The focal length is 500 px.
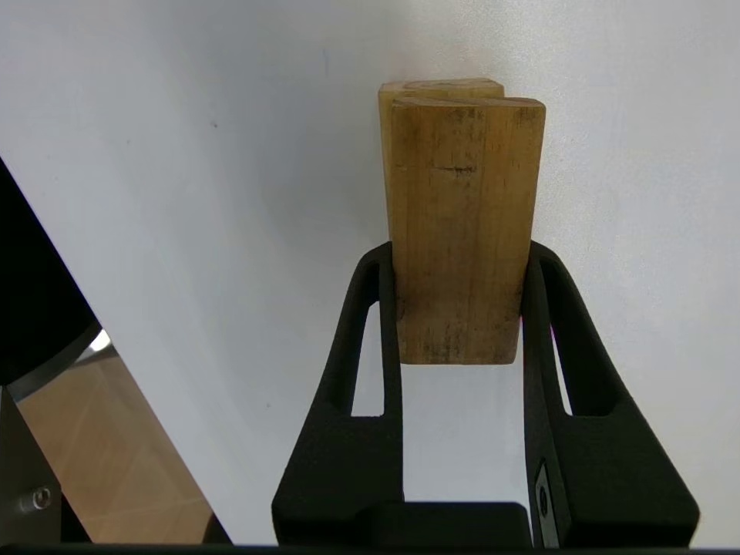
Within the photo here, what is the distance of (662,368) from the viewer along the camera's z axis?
22.8 centimetres

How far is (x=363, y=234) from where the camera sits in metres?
0.200

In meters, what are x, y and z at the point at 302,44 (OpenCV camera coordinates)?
(-0.023, -0.081, 0.174)

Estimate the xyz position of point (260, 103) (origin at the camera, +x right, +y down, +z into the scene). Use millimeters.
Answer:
(-39, -63, 183)

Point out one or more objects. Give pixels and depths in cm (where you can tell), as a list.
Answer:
- brown floor (111, 454): 121.2 cm
- rectangular block (460, 223)
- white table (682, 232): 20.2 cm

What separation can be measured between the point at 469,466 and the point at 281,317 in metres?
0.125

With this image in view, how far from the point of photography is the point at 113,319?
0.695 ft

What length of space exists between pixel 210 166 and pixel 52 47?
62 millimetres

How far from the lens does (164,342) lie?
220 millimetres

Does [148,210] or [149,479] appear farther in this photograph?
[149,479]

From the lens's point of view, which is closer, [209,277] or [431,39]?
[431,39]

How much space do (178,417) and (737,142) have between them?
0.265m

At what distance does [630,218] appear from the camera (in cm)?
20.0

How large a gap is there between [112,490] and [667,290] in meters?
1.381

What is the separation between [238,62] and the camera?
0.581ft

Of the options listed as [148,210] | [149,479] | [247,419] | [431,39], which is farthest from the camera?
[149,479]

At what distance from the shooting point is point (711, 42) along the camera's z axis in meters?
0.174

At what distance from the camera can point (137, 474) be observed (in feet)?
4.034
